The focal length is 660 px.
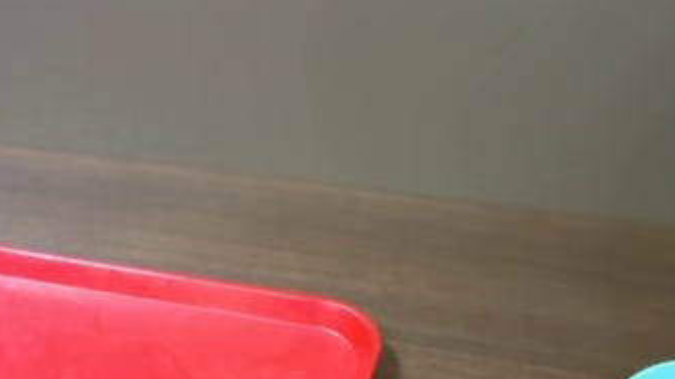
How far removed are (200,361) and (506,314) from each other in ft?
0.665

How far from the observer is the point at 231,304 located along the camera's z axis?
44.2 cm

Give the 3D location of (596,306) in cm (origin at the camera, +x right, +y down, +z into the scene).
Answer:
(18.8, 8.5, 45.6)

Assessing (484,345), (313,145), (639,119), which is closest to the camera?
(484,345)

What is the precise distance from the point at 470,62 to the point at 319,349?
0.291m

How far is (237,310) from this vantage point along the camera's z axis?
1.445ft

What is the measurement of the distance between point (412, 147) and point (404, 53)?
8.6 cm

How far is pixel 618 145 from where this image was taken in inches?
22.12

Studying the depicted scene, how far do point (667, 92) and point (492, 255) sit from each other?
0.208 meters

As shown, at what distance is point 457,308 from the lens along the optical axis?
452 millimetres

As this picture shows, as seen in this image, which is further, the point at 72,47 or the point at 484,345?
the point at 72,47

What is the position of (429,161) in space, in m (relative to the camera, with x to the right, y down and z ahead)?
(0.087, -0.025, 0.611)

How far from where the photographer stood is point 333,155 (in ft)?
2.072

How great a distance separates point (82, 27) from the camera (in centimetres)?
64.3

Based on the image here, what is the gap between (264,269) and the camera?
0.497 metres

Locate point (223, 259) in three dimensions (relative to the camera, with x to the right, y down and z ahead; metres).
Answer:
(-0.083, 0.053, 0.509)

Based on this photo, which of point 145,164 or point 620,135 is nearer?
point 620,135

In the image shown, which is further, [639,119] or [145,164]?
[145,164]

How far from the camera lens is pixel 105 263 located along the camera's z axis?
1.537ft

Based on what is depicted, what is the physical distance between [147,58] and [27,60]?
122mm

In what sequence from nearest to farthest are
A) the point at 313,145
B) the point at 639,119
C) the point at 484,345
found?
the point at 484,345 → the point at 639,119 → the point at 313,145

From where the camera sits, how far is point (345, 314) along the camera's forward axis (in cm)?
42.0

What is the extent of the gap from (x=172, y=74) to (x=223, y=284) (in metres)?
0.266
